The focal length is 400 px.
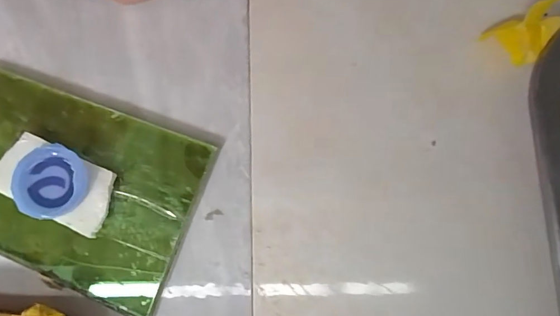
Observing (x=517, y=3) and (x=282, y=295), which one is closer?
(x=282, y=295)

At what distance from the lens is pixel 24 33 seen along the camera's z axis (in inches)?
6.32

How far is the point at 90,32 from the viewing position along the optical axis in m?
0.16

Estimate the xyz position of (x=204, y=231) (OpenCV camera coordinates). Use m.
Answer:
(-0.029, 0.028, 0.154)

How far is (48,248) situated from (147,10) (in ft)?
0.34

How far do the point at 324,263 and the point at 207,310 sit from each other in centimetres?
4.8

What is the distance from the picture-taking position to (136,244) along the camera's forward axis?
147 millimetres

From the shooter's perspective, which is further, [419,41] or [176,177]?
[419,41]

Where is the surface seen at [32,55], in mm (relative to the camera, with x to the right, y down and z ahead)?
(-105, -43, 160)

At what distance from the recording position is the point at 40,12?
0.16 meters

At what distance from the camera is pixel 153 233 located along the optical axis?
0.15 m

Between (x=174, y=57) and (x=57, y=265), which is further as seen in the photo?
(x=174, y=57)

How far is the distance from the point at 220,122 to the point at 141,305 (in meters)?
0.07

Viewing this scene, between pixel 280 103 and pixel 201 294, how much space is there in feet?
0.27

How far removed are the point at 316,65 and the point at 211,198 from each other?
2.80 inches

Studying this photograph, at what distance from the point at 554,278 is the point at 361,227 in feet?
0.21

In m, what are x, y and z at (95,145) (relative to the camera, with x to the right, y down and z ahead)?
(-0.072, -0.005, 0.151)

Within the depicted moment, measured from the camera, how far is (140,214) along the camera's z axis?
0.488 ft

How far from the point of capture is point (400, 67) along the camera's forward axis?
0.567 feet

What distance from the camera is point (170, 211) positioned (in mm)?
150

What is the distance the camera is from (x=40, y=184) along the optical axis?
0.475ft
